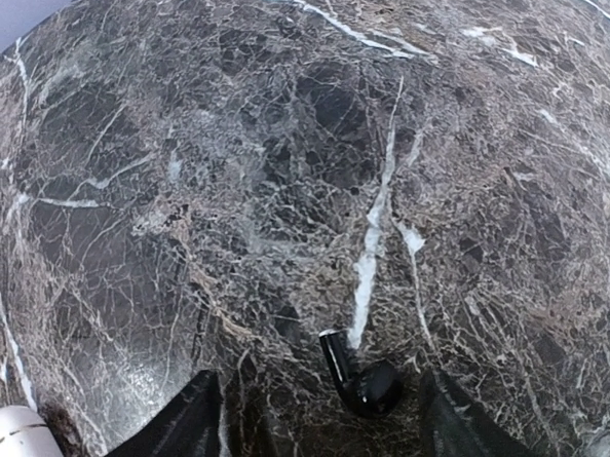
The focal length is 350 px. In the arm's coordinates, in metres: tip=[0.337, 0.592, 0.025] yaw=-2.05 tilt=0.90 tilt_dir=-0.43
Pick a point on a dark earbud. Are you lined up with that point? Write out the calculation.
Dark earbud: at (371, 392)
Going straight down, the gripper lands at: (321, 388)
Gap right in the picture ~ 0.014 m
Gap up in the picture ~ -0.002 m
Picture right, in the arm's axes = (cos(yaw), sin(yaw)) = (cos(-2.05), sin(-2.05)) = (-0.461, -0.887)
Picture up, in the arm's axes = (-sin(yaw), cos(yaw)) = (0.887, -0.461)
Move = gap right * picture right + gap up * picture up = 0.014 * (-0.461, -0.887) + (-0.002) * (0.887, -0.461) = (-0.008, -0.011) m
Goal = tip + move = (0.337, 0.592) + (-0.008, -0.011) = (0.329, 0.581) m
Length of the move = sqrt((-0.008)**2 + (-0.011)**2) = 0.014 m
Lined up (within 0.02 m)? 0.014 < 0.02, so yes
